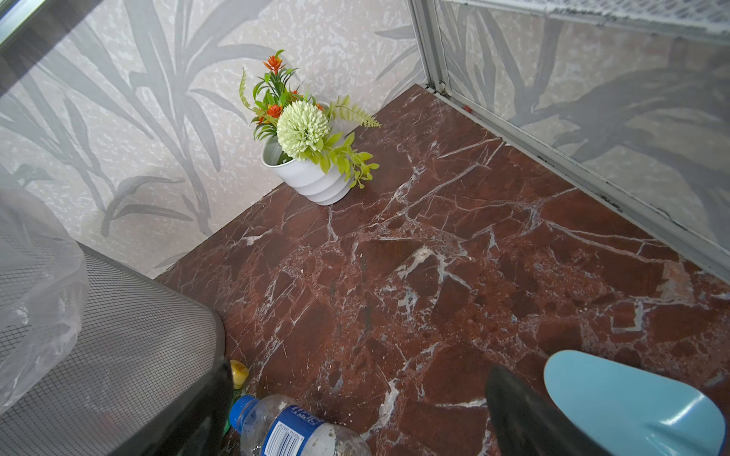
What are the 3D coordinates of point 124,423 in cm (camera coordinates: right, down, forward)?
(-25.4, 20.0, 28.2)

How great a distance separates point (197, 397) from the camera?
0.249ft

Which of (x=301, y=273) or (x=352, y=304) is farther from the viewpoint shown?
(x=301, y=273)

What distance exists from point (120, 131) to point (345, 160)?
42.1 centimetres

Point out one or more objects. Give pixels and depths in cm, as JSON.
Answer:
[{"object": "blue-capped bottle", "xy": [295, 434], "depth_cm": 22.5}]

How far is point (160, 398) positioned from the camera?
0.306 meters

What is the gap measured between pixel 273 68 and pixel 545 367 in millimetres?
439

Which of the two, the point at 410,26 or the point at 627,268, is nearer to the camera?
the point at 627,268

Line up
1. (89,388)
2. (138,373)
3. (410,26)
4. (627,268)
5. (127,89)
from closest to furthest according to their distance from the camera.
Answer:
(627,268)
(89,388)
(138,373)
(127,89)
(410,26)

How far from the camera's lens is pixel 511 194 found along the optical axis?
306 millimetres

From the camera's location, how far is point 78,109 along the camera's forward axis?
0.406 m

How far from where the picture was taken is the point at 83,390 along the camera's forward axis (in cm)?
25.1

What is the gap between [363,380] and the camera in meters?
0.276

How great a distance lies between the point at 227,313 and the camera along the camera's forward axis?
429mm

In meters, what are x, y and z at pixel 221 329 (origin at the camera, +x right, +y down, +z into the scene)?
(-0.213, 0.147, 0.407)

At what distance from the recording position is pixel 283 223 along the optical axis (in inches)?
19.13

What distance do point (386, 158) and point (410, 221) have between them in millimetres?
140

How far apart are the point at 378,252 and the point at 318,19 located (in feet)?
1.244
